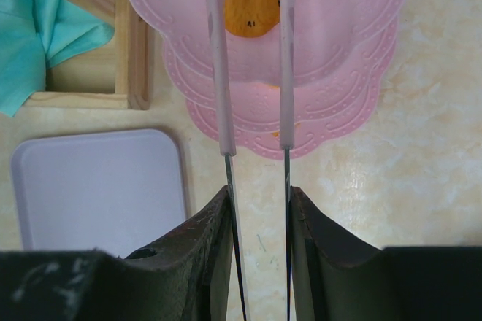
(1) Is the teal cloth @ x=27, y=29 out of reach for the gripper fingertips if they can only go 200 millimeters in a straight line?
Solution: Yes
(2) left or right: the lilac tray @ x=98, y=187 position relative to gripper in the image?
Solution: left
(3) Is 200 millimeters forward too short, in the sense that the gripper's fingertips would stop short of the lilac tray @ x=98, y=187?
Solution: No
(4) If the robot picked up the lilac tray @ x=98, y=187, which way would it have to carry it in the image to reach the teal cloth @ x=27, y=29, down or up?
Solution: up
